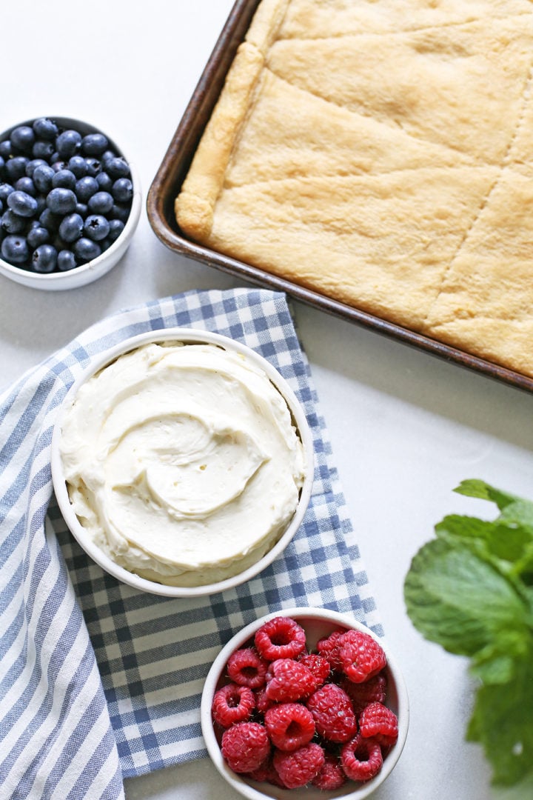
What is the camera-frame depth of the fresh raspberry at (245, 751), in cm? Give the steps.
Edge pixels: (245, 722), (245, 773)
Real size across the view ≈ 2.3 cm
Size in pixels = 773 − 722 = 51 px
Focal length ≈ 1870 px
Depth = focal length × real size / size in pixels = 1870 × 2.3 / 51 = 84.3 cm
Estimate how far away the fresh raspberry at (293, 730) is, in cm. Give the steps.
Edge pixels: (264, 724), (315, 724)
Real size across the view ≈ 2.2 cm
Size in pixels = 315 − 264 = 51 px
Depth = focal length × real size / size in pixels = 1870 × 2.2 / 51 = 80.7 cm
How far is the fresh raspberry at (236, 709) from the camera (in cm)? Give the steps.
Edge pixels: (230, 683), (230, 727)
Real size across the view ≈ 2.0 cm
Size in pixels = 727 − 683 = 44 px
Depth = focal length × real size / size in pixels = 1870 × 2.0 / 44 = 85.0 cm
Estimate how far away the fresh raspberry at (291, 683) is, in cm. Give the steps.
Edge pixels: (266, 685), (316, 685)
Real size across the view ≈ 2.2 cm
Size in pixels = 316 − 266 = 50 px
Depth = focal length × real size / size in pixels = 1870 × 2.2 / 50 = 82.3 cm
